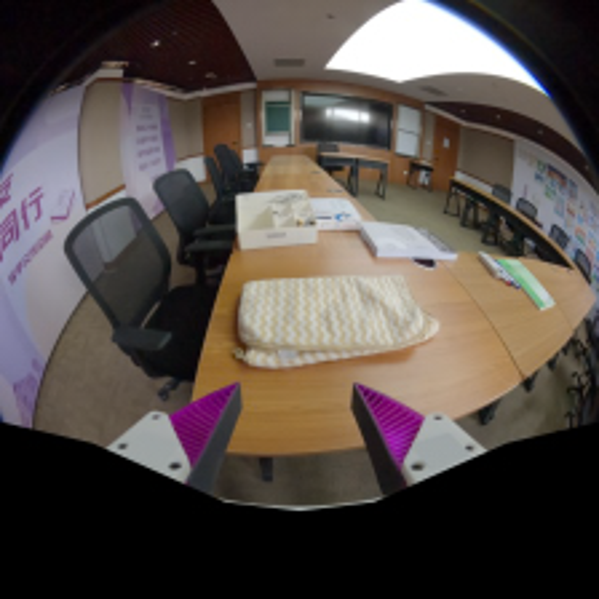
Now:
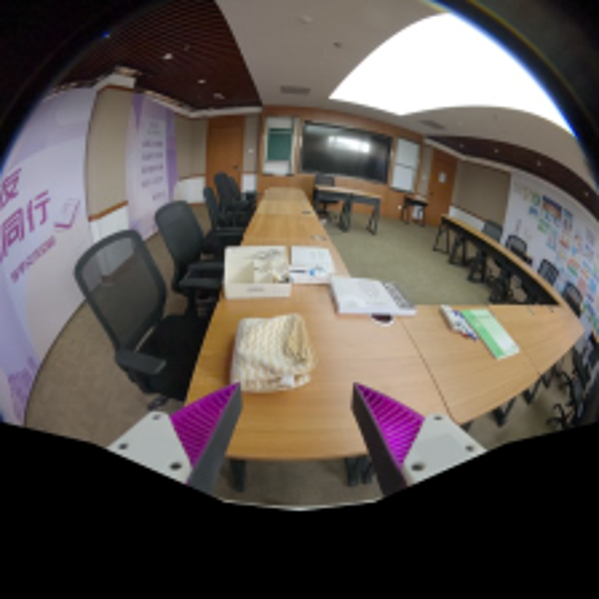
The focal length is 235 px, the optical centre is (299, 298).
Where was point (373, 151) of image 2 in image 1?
[373, 120]
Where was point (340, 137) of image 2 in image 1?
[339, 108]
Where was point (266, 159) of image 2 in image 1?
[265, 132]
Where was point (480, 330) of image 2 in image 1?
[519, 279]
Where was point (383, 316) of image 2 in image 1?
[425, 260]
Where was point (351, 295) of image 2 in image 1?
[387, 238]
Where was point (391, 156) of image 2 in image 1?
[393, 123]
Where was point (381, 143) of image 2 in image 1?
[381, 111]
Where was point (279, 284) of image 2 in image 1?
[304, 228]
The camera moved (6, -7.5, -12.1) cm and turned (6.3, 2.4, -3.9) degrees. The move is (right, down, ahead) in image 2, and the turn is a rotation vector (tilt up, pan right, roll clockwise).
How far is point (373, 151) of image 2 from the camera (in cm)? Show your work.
Same point in image 1: (373, 120)
Lens distortion: too large to triangulate
Depth by eye ≈ 481.1 cm
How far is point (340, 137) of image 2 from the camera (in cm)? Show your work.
Same point in image 1: (339, 108)
Lens distortion: too large to triangulate
Depth by eye ≈ 458.7 cm
